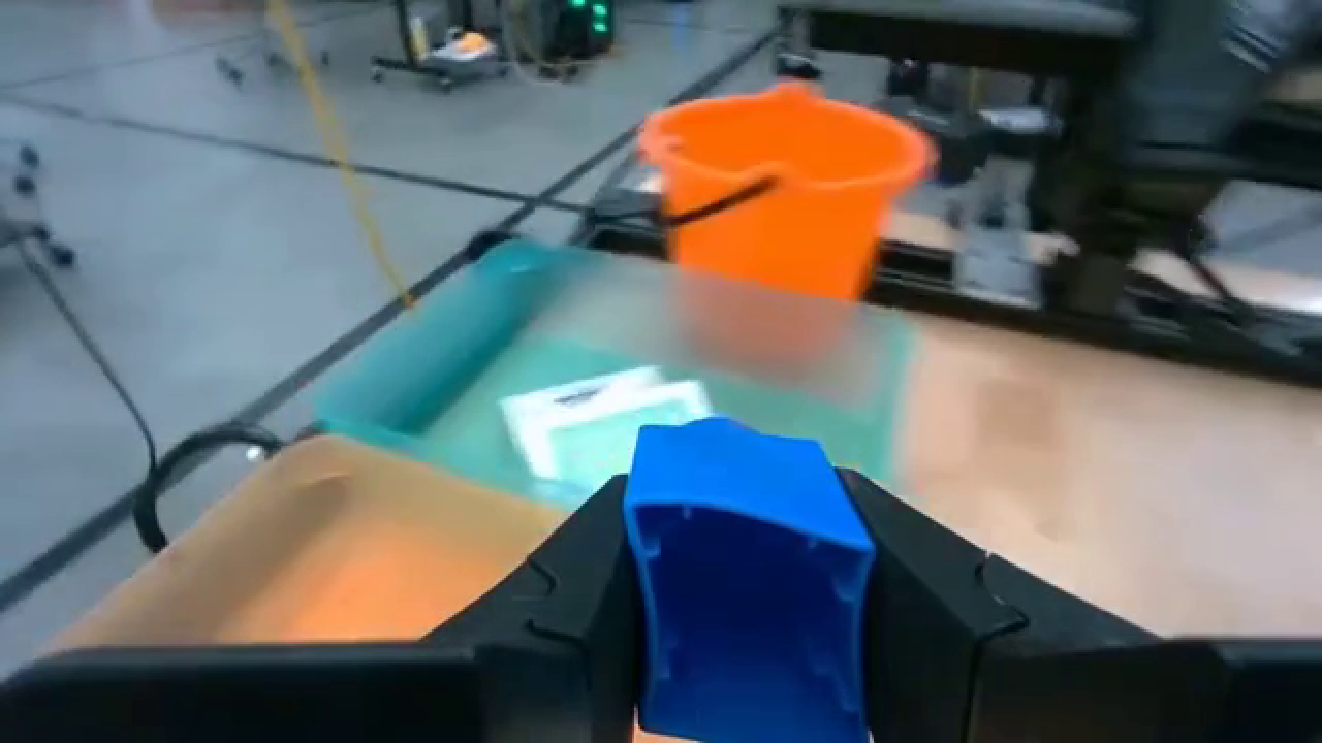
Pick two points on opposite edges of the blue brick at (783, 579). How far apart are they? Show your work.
Real span ≈ 2.7 cm
Opposite edges: (639, 579), (868, 579)
Apparent span = 868 - 639 = 229 px
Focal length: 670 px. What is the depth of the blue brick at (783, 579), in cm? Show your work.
Distance from the camera = focal length * real span / apparent span = 670 * 2.7 / 229 = 7.9 cm
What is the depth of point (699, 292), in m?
0.398
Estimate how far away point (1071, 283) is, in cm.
44.8
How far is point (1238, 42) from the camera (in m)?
0.344
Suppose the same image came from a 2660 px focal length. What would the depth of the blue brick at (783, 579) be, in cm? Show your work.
Distance from the camera = focal length * real span / apparent span = 2660 * 2.7 / 229 = 31.4 cm
